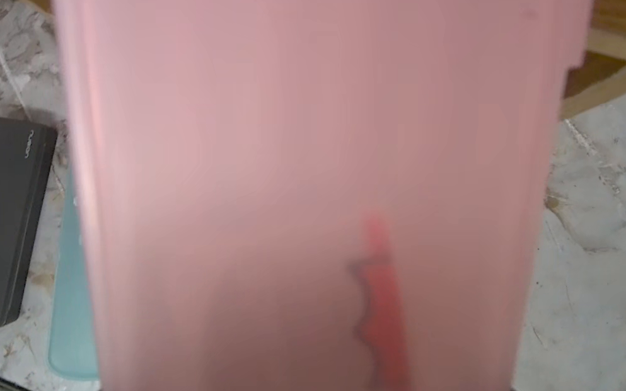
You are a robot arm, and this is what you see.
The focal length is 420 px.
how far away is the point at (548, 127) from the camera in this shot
It's roughly 63 mm from the lens.
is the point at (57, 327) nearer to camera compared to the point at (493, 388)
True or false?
false
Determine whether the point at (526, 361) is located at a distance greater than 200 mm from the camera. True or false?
true
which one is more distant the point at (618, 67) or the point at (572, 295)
The point at (572, 295) is the more distant one.
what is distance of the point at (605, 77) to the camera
I'd estimate 137 mm.
